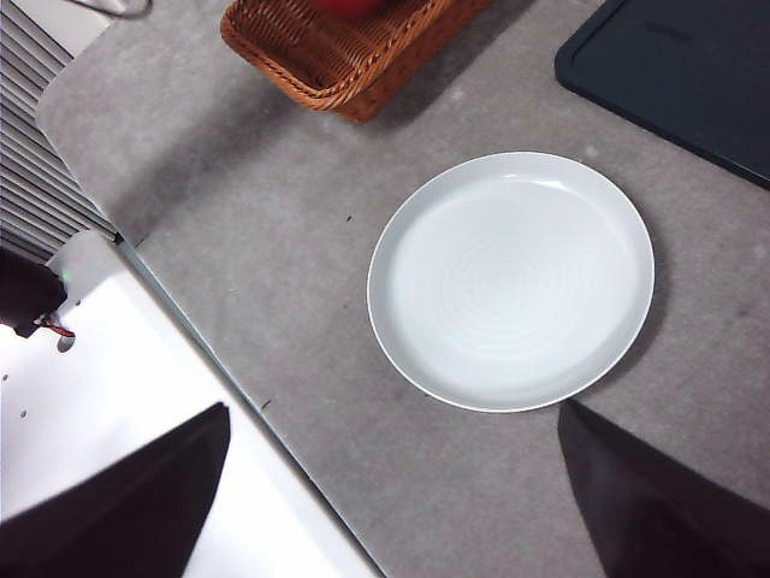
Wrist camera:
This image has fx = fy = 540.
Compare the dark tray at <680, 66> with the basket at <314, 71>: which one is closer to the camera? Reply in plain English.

In this photo, of the dark tray at <680, 66> and the basket at <314, 71>, the one closer to the camera is the dark tray.

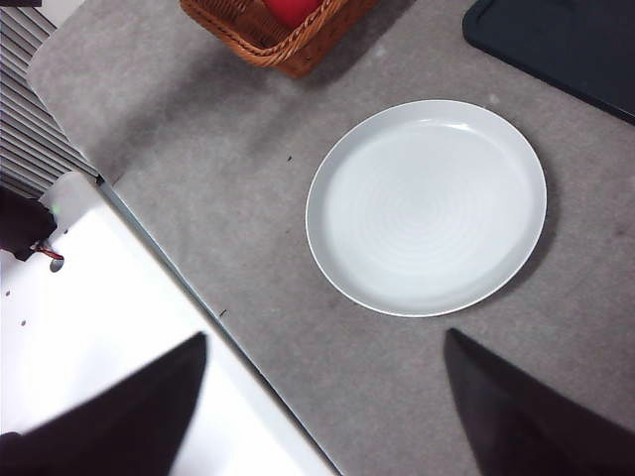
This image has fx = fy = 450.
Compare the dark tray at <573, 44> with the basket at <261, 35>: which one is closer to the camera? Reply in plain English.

In this photo, of the dark tray at <573, 44> and the basket at <261, 35>, the one closer to the camera is the dark tray.

